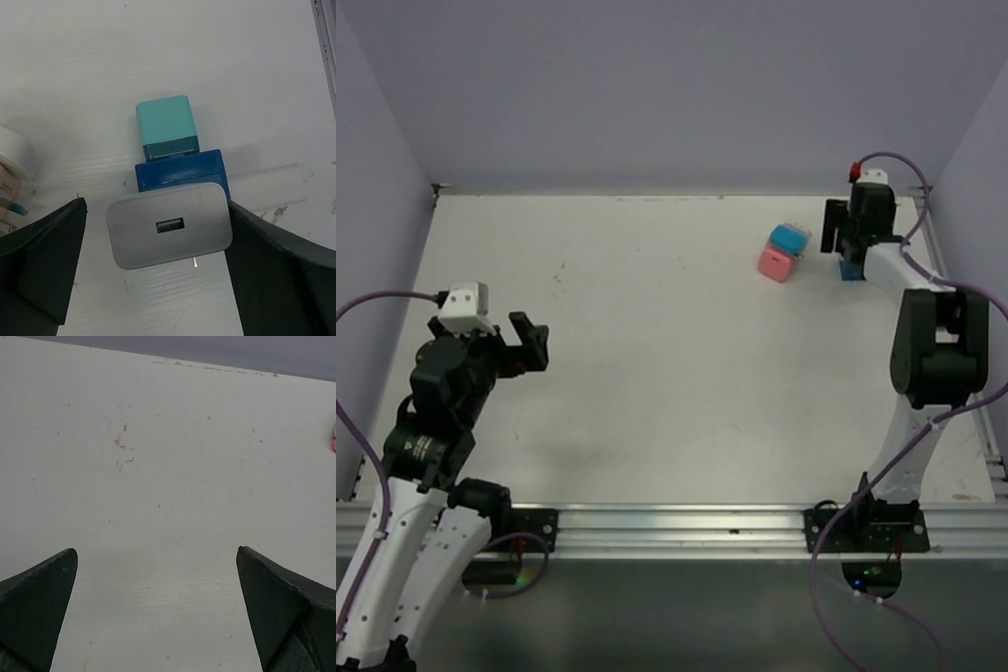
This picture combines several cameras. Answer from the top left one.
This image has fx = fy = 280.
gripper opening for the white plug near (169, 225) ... 3.2 cm
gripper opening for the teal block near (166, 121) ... 4.1 cm
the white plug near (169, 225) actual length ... 5.4 cm
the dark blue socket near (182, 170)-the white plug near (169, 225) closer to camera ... the white plug
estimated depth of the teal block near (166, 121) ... 20.0 cm
